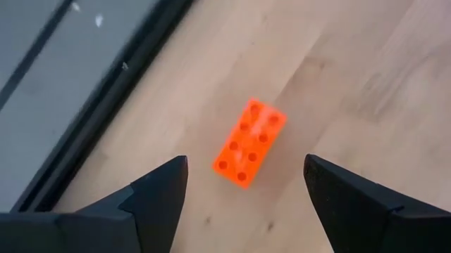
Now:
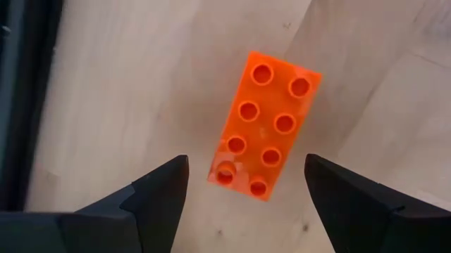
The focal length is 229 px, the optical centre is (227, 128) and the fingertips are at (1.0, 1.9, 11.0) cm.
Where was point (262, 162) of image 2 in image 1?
[247, 159]
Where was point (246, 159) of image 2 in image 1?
[237, 155]
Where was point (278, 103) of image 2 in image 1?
[261, 127]
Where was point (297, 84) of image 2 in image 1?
[272, 119]
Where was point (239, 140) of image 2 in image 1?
[235, 143]
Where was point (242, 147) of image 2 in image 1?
[237, 148]
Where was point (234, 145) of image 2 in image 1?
[232, 145]
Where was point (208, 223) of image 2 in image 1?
[201, 209]
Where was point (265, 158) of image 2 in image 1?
[249, 157]
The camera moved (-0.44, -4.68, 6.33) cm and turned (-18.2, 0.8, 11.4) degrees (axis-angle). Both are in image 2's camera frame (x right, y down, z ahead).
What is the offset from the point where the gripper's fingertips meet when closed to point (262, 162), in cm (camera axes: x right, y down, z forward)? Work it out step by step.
In image 1: (247, 159)
Lens distortion: small
Without the rotation = (247, 159) rotated by (18.2, -0.8, -11.4) degrees = (242, 82)
Shift in y = 82 - 162 = -80 px
Pixels from centre = 82 - 128 = -46 px
Depth = (focal length * move down - pixels from centre * move ahead) / shift = (229 * (-4.68) - (-46) * 6.33) / (-80) = (-1071.72 - (-291.18)) / (-80) = -780.54 / (-80) = 9.8 cm
Right of the camera = (x - centre x) * depth / focal length = (262 - 227) * 9.8 / 229 = 1.5 cm
Down from the camera = (y - centre y) * depth / focal length = (162 - 128) * 9.8 / 229 = 1.5 cm
Offset = (right, down, depth) - fingertips = (1.5, 1.5, 9.8) - (1.0, 1.9, 11.0) = (0.5, -0.4, -1.2) cm
Between the fingers? yes
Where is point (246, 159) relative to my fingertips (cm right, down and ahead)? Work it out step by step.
In image 1: (237, 155)
Lens distortion: small
Without the rotation = (237, 155) rotated by (18.2, -0.8, -11.4) degrees = (232, 80)
Shift in y = 80 - 159 = -79 px
Pixels from centre = 80 - 128 = -48 px
Depth = (focal length * move down - pixels from centre * move ahead) / shift = (229 * (-4.68) - (-48) * 6.33) / (-79) = (-1071.72 - (-303.84)) / (-79) = -767.88 / (-79) = 9.7 cm
Right of the camera = (x - centre x) * depth / focal length = (246 - 227) * 9.7 / 229 = 0.8 cm
Down from the camera = (y - centre y) * depth / focal length = (159 - 128) * 9.7 / 229 = 1.3 cm
Offset = (right, down, depth) - fingertips = (0.8, 1.3, 9.7) - (1.0, 1.9, 11.0) = (-0.2, -0.6, -1.3) cm
Between the fingers? maybe
